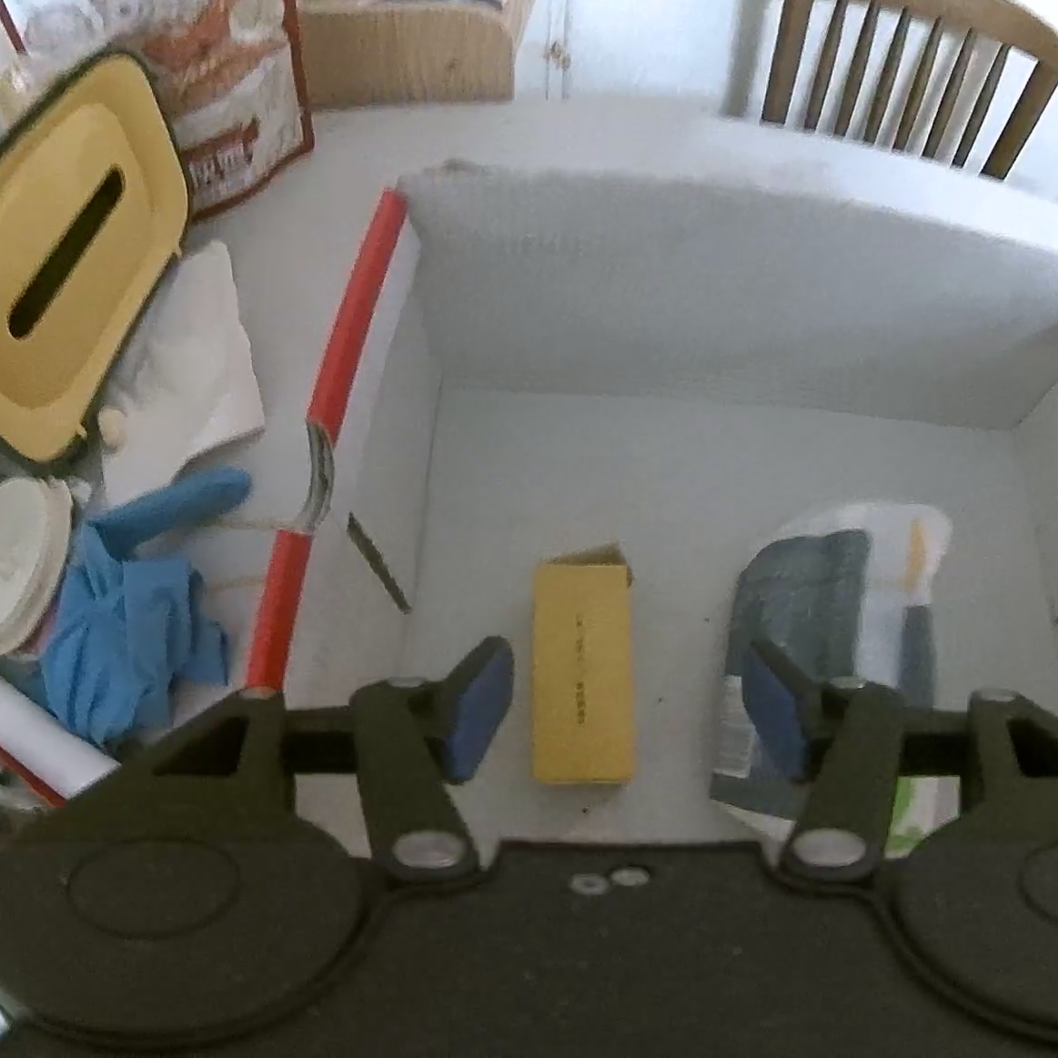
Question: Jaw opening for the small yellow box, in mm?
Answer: Something like 30 mm.

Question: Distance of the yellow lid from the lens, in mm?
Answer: 222 mm.

